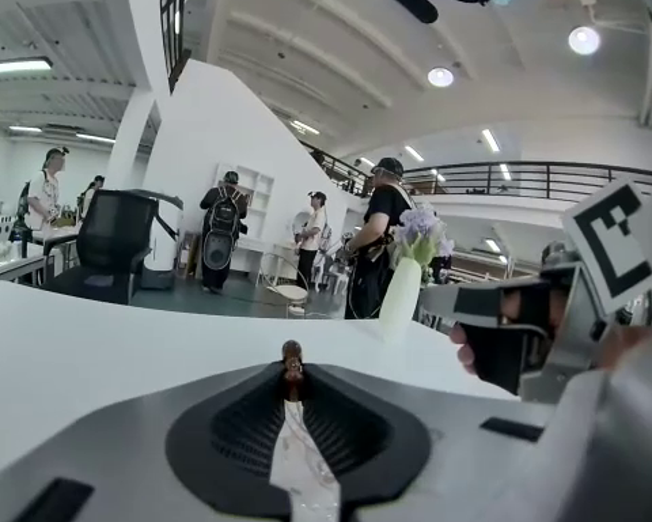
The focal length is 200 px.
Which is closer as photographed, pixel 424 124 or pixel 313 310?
pixel 313 310

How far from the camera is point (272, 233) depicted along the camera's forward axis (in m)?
3.88

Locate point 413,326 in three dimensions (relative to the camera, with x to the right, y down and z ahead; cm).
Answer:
(32.2, 23.7, 71.7)

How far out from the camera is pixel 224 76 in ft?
9.03

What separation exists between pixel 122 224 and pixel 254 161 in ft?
9.59

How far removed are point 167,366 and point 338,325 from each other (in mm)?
414

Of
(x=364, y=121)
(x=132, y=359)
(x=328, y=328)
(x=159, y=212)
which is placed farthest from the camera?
(x=364, y=121)

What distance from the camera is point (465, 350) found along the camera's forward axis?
18.3cm

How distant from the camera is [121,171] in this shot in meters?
1.68

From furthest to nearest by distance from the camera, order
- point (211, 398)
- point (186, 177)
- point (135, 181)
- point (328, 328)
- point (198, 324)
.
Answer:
point (135, 181) > point (186, 177) > point (328, 328) > point (198, 324) > point (211, 398)

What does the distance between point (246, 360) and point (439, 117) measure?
775.0 centimetres

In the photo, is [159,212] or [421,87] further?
[421,87]

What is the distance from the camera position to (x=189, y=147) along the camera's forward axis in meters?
2.76

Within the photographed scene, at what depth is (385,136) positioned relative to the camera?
23.229ft

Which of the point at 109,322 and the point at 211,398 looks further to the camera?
the point at 109,322

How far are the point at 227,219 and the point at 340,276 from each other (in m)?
3.05

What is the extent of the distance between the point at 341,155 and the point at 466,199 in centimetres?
638.9

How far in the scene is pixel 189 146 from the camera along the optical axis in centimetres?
275.7

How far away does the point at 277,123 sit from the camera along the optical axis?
3.51 metres

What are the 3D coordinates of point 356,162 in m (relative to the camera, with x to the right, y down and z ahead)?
(1.601, -4.850, 9.668)

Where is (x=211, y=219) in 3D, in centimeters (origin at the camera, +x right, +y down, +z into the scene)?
(-140.2, -52.2, 225.3)

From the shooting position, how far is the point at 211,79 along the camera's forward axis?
264.0 centimetres

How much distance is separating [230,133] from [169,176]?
132.2 centimetres
